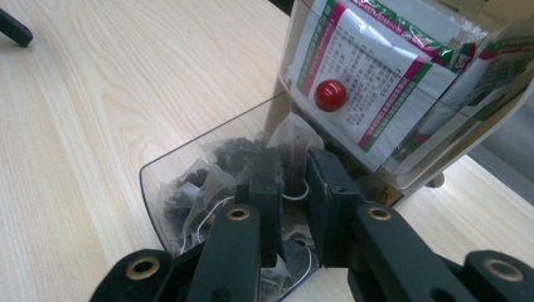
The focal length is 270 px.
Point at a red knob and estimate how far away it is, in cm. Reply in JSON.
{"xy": [330, 95], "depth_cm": 14.4}
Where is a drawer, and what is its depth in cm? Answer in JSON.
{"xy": [156, 183], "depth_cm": 19.5}
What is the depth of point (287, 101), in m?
0.220
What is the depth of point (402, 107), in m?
0.131
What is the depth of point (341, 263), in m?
0.080
